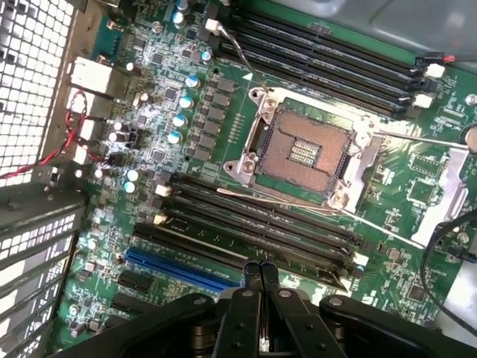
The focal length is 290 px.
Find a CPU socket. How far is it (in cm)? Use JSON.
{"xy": [318, 152], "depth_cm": 21.2}
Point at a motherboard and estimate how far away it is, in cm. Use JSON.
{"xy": [307, 173], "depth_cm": 21.4}
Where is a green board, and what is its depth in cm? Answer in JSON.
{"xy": [401, 188], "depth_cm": 21.5}
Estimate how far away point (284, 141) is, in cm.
21.2
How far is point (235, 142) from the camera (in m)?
0.216
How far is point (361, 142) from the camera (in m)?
0.207
